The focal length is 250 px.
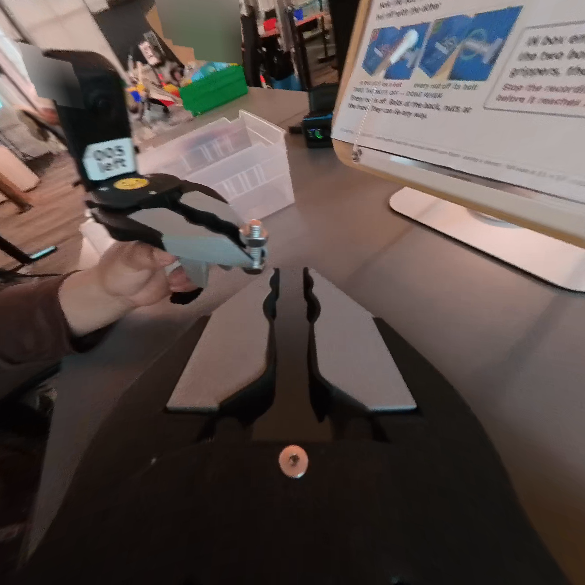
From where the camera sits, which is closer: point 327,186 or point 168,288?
point 168,288

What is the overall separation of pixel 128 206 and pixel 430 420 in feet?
0.753

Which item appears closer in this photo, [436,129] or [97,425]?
[436,129]

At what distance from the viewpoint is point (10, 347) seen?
0.897ft

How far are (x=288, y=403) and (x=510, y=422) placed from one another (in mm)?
150

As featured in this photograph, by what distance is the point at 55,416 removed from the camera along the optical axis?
0.826 ft

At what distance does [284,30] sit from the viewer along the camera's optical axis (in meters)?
1.368

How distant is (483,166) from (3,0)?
7.967m

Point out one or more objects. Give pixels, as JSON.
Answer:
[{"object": "clear plastic bin", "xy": [240, 161]}]

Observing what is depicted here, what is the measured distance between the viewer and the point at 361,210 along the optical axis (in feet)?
1.117

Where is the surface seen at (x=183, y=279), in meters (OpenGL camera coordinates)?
(-0.105, 0.012, -0.236)

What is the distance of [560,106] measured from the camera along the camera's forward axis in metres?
0.143

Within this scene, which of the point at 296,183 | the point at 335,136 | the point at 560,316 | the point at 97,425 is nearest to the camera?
the point at 560,316

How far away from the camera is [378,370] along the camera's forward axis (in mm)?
74

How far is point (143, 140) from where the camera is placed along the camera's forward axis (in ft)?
3.323

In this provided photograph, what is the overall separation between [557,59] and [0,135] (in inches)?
288.27

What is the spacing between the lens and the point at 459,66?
0.589 ft

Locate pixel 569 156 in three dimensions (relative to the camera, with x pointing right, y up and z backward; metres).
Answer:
(0.160, 0.078, -0.141)
